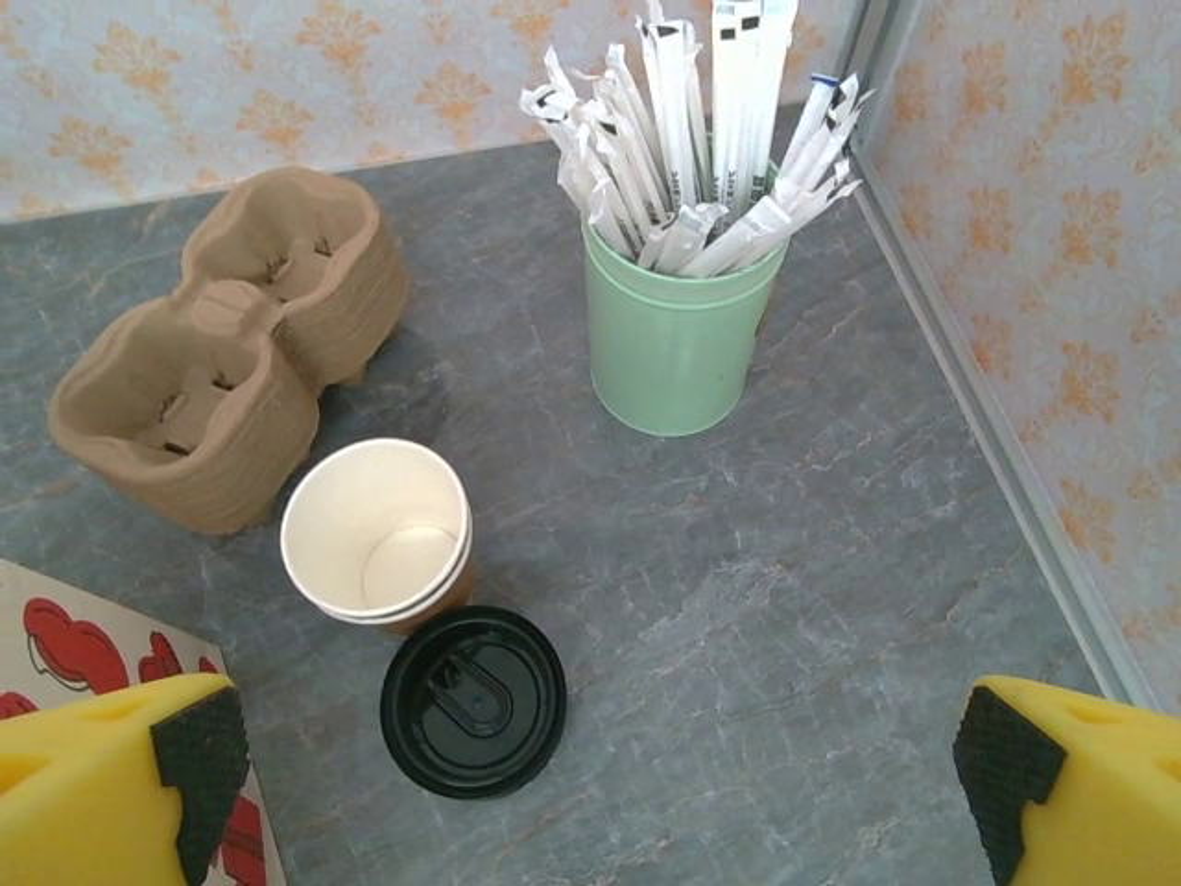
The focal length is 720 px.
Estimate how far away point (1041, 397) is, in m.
0.495
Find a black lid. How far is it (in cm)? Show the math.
Position in the image: (473, 702)
Endpoints: (474, 606), (474, 798)
Apparent span = 798 - 606 = 192 px
True span ≈ 8.9 cm
Depth = focal length · true span / apparent span = 720 · 8.9 / 192 = 33.4 cm
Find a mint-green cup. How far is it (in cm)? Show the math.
Position in the image: (681, 342)
Endpoints: (589, 325), (752, 343)
Apparent span = √((752 - 589)² + (343 - 325)²) = 164 px
True span ≈ 9.5 cm
Depth = focal length · true span / apparent span = 720 · 9.5 / 164 = 41.7 cm
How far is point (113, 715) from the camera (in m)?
0.078
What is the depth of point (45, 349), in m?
0.515
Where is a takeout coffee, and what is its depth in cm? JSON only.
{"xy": [377, 536], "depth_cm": 41.6}
